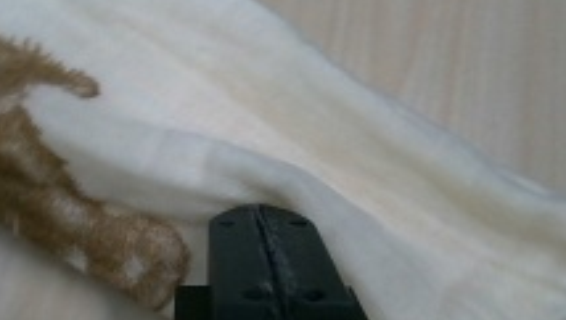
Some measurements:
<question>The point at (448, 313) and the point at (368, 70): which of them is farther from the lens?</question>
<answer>point at (368, 70)</answer>
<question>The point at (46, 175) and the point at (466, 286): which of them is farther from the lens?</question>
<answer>point at (466, 286)</answer>
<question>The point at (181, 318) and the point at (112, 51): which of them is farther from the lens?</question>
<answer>point at (112, 51)</answer>
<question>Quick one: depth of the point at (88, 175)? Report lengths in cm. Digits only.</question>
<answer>9.4</answer>
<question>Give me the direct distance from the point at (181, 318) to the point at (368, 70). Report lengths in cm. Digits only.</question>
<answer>9.2</answer>
